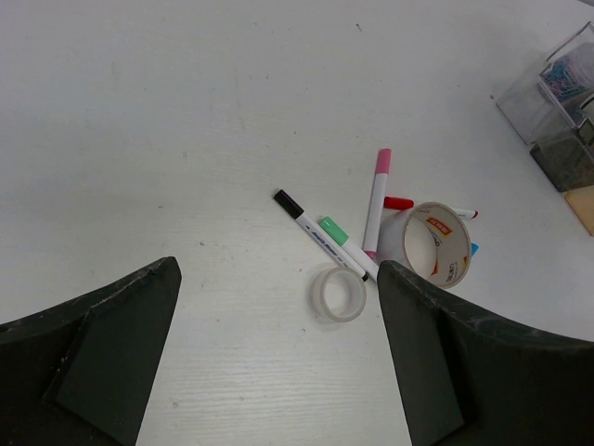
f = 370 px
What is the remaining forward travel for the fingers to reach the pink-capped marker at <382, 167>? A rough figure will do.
8 in
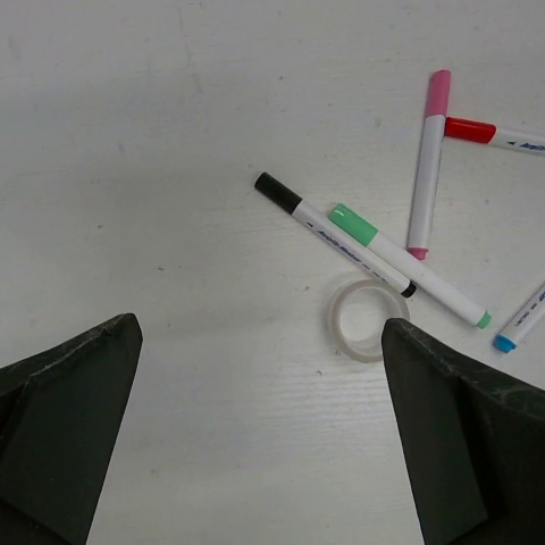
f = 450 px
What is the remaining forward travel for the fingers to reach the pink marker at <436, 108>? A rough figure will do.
7 in
